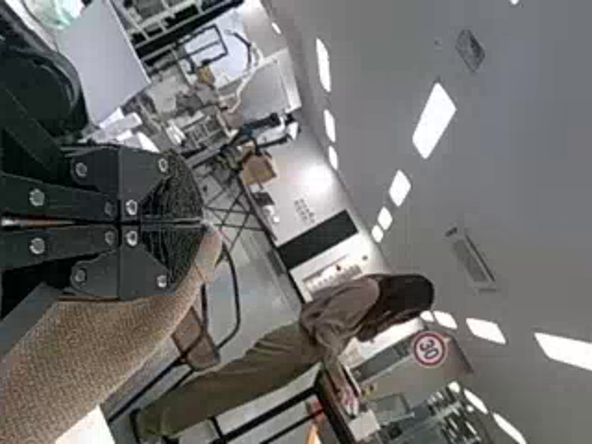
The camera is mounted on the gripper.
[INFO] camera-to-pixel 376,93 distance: 4.51 metres
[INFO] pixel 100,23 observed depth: 1.35 metres
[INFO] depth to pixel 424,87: 3.48 metres
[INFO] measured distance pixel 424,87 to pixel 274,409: 2.96 metres
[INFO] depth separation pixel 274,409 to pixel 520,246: 1.65 metres
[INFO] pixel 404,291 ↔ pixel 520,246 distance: 2.01 metres
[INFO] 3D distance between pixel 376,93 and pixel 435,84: 1.32 metres
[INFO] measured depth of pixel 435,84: 3.26 metres
